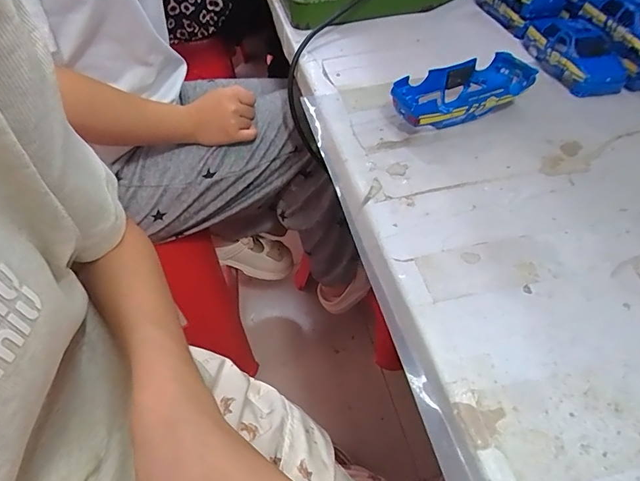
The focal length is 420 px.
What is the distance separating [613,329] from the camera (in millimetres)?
270

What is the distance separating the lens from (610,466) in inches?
8.62

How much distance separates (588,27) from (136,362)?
56.5cm

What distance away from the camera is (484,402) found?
0.787 ft

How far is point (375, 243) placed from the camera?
0.322 metres

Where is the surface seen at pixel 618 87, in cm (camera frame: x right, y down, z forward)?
(31.4, -16.2, 45.2)

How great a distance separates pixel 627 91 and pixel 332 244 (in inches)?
18.26

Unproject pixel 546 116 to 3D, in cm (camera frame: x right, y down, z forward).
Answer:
(22.6, -12.5, 42.7)

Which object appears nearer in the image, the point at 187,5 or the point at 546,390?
the point at 546,390

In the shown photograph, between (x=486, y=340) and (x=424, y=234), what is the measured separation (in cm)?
8.9

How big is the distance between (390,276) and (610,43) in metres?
0.381

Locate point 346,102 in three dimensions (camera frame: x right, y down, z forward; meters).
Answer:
(0.028, -0.147, 0.443)

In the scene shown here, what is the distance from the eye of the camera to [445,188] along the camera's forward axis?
35.1 centimetres

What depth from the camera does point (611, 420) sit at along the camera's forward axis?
0.233 m

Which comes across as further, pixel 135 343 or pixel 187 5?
pixel 187 5

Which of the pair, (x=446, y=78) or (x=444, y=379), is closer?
(x=444, y=379)

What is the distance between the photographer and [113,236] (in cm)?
30.5

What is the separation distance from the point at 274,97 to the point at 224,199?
0.547ft

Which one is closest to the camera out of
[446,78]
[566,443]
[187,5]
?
[566,443]

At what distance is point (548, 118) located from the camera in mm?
423

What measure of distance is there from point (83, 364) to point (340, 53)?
0.431 m

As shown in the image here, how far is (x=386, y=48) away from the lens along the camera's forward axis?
1.748ft

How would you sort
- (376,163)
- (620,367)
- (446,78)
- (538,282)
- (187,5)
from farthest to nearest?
(187,5)
(446,78)
(376,163)
(538,282)
(620,367)
